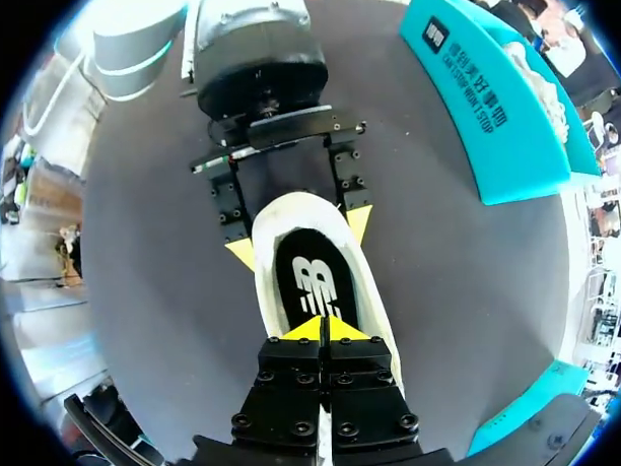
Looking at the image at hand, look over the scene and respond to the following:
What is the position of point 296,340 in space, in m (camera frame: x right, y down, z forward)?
(-0.007, 0.047, 0.085)

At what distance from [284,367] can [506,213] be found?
0.328 metres

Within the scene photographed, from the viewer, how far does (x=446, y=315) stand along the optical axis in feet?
0.641

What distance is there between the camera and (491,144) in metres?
0.166

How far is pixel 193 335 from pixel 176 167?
202mm

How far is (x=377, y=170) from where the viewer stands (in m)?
0.215

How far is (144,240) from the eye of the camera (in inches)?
8.33

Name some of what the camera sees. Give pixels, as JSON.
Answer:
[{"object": "black insole", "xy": [314, 281]}]

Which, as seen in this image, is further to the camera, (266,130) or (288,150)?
(288,150)

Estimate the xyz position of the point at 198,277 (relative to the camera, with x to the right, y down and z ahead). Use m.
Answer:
(-0.122, 0.047, 0.205)

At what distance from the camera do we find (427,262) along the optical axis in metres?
0.203

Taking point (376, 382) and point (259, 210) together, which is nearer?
point (376, 382)

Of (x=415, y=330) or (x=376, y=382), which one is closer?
(x=376, y=382)

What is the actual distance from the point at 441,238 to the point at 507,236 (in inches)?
5.06

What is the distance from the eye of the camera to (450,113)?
0.221 m

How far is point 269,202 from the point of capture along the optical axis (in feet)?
0.697

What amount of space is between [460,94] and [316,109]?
8.81 inches

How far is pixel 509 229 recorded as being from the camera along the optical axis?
204mm
